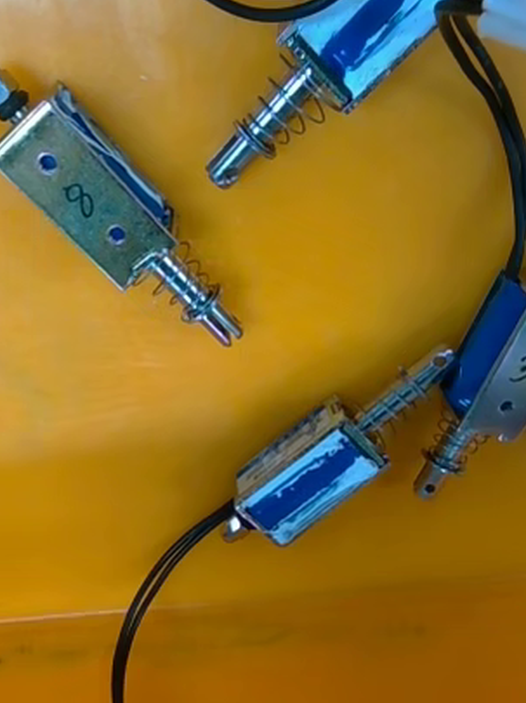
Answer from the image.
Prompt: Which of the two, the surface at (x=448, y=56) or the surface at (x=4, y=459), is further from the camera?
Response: the surface at (x=4, y=459)

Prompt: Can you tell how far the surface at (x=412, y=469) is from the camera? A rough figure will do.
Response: roughly 15cm

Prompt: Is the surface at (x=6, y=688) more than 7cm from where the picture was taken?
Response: yep

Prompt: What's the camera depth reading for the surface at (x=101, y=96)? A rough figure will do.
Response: roughly 12cm

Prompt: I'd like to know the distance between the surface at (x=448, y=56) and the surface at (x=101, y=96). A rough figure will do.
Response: roughly 6cm

